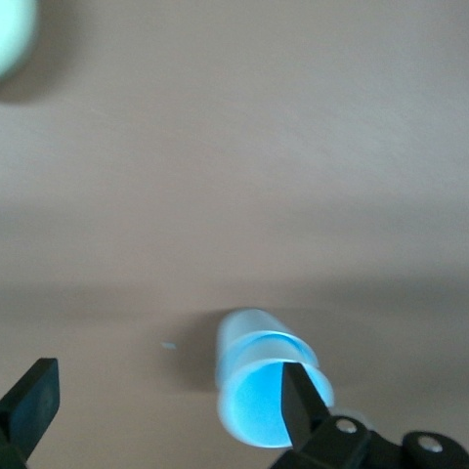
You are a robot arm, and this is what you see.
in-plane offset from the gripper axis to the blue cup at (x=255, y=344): 5.7 cm right; 3.1 cm down
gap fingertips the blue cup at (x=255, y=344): 14.3 cm
